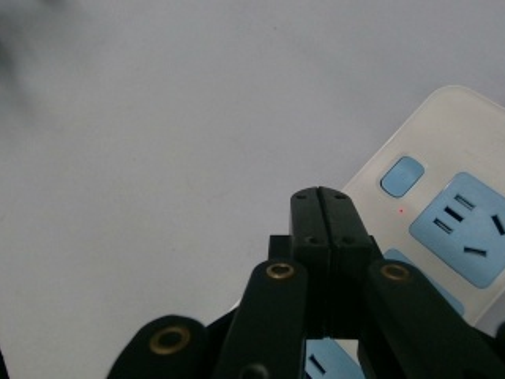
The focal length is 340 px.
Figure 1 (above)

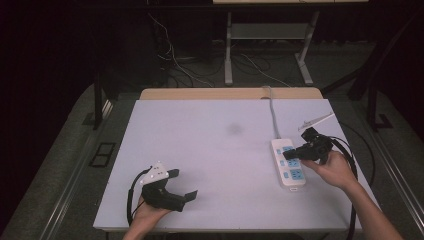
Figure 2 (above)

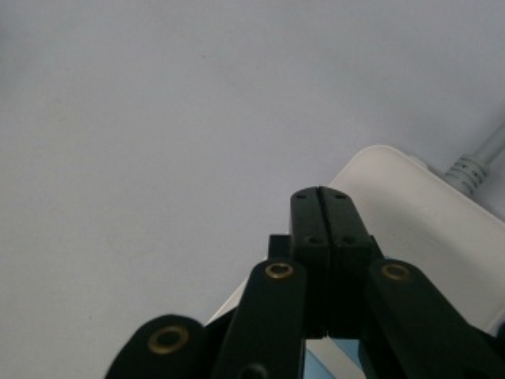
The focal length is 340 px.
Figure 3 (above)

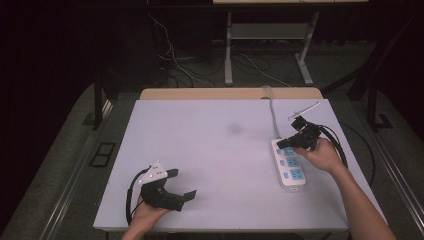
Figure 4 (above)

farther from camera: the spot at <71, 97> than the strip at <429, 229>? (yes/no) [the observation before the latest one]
yes
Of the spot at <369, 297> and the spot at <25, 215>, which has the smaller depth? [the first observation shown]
the spot at <369, 297>
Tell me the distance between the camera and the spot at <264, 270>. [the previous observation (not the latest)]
approx. 70 millimetres
